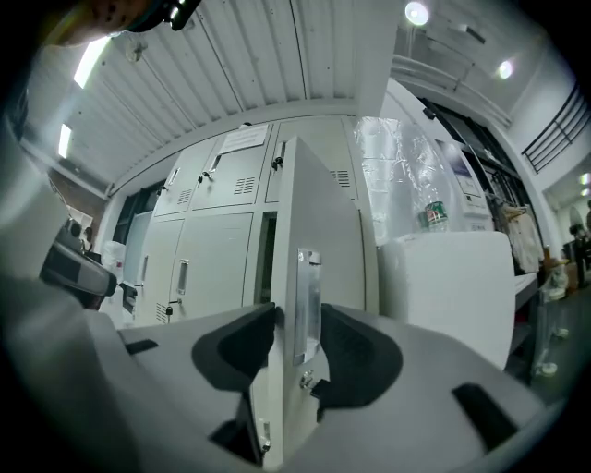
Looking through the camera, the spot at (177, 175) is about 20.9 inches away.
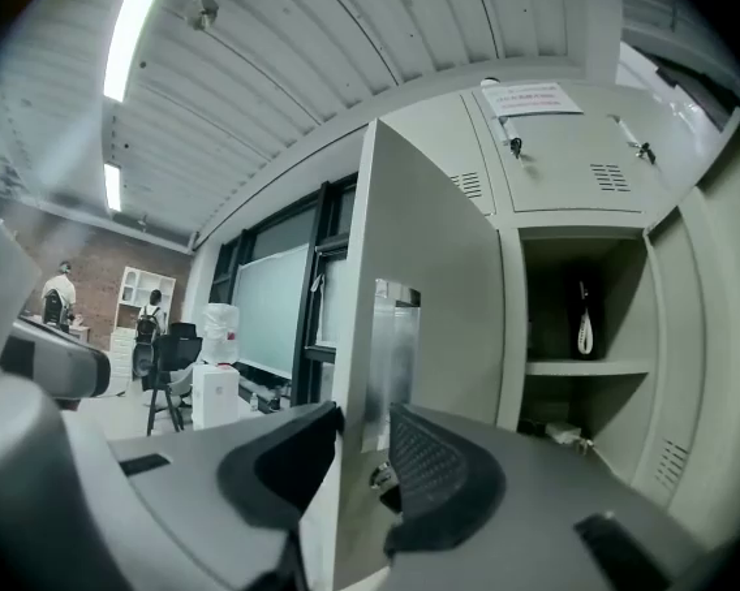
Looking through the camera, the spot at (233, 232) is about 107.9 inches away.
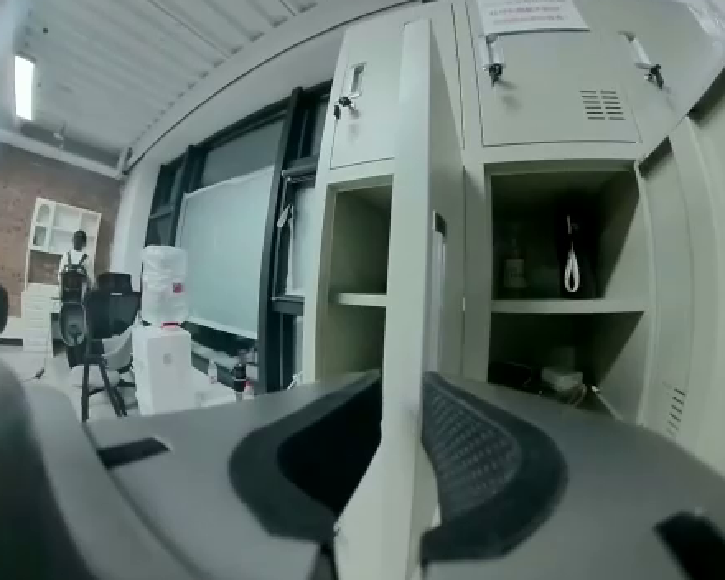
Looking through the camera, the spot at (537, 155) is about 10.8 inches away.
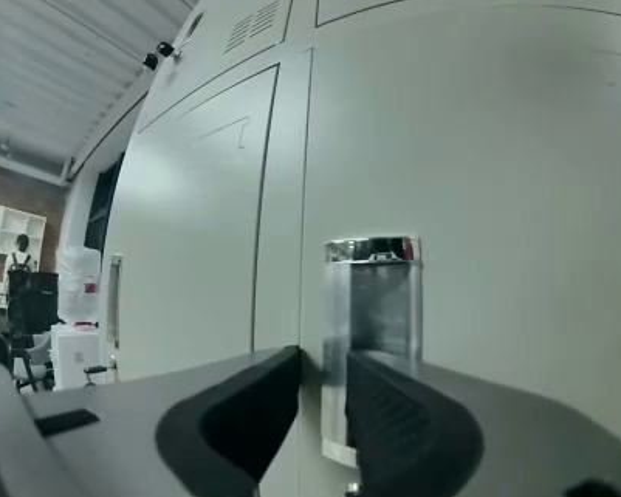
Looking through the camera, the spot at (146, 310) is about 7.4 inches away.
